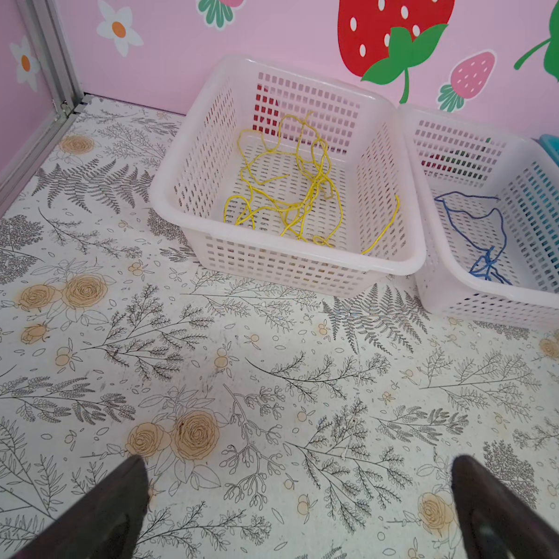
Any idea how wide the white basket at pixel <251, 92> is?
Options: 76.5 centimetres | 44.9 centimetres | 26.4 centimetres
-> 26.4 centimetres
